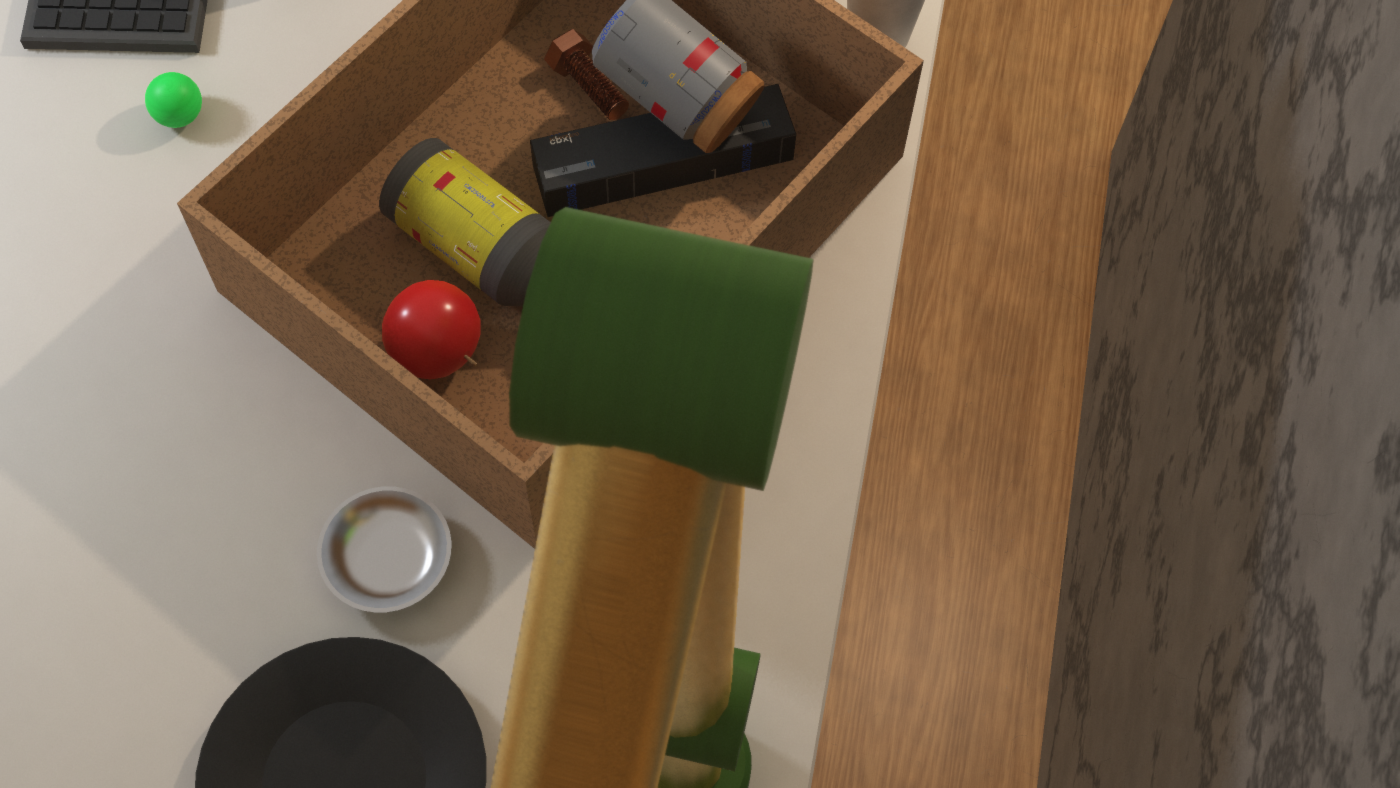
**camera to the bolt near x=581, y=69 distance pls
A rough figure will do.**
4 feet

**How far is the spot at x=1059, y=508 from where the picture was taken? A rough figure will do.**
7 feet

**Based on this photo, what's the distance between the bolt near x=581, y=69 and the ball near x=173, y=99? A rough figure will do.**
1 foot

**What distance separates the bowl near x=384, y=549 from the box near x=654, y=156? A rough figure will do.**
1 foot

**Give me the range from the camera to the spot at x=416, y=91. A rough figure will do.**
4 feet

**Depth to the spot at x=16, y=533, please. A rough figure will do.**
4 feet

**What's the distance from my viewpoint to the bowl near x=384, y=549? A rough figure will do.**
4 feet

